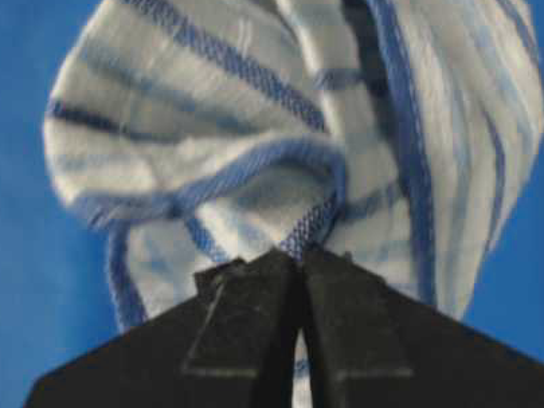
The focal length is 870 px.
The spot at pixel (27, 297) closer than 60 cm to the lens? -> Yes.
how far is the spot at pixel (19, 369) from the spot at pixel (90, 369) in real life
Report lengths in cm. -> 32.0
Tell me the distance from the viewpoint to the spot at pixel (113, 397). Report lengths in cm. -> 8.1
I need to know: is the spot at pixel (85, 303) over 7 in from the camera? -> Yes.
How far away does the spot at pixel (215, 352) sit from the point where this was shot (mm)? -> 94
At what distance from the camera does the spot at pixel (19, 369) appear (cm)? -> 38.7
